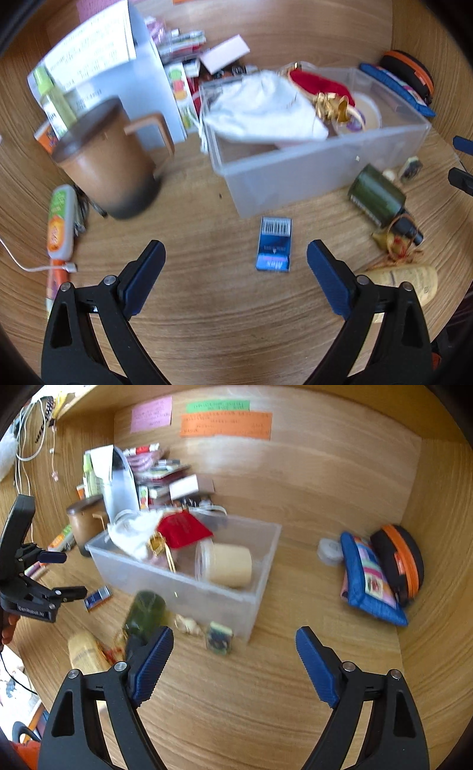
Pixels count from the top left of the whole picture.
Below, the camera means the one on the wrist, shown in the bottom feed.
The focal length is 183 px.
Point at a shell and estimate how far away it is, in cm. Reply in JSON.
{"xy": [186, 623], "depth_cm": 20.1}
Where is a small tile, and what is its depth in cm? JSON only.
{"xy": [219, 638], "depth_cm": 17.5}
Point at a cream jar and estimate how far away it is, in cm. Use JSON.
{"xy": [227, 565], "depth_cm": 21.8}
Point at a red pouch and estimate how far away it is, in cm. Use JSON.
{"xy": [183, 529], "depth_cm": 22.1}
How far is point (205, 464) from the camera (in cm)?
34.4
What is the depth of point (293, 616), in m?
0.235
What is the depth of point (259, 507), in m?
0.371
